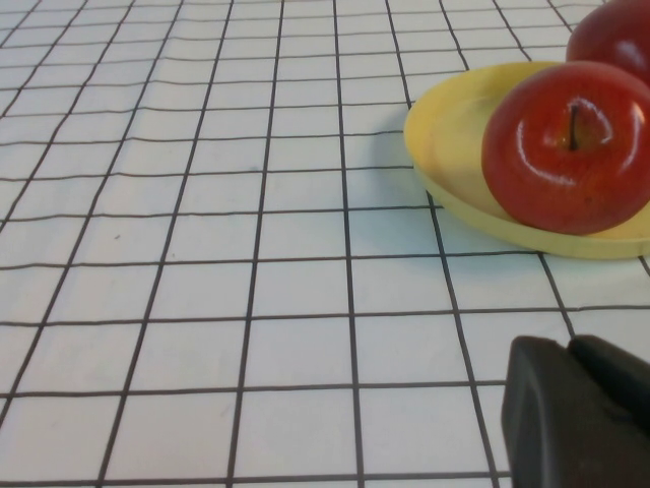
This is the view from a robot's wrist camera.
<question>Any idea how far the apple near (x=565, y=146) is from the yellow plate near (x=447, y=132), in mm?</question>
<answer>~125 mm.</answer>
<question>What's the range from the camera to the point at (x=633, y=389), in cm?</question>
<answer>~8.9 cm.</answer>
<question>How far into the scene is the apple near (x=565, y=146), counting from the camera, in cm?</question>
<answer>~26.6 cm.</answer>
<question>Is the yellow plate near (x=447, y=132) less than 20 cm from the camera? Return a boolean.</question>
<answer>False</answer>
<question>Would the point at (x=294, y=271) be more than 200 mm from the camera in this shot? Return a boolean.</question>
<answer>True</answer>
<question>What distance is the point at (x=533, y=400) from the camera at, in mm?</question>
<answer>~88 mm.</answer>
